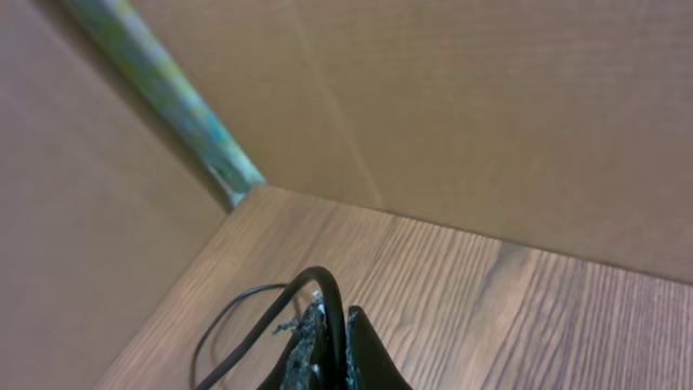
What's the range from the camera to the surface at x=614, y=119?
approximately 20.5cm
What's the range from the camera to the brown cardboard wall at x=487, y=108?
approximately 24.2cm
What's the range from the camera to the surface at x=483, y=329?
approximately 31.4cm
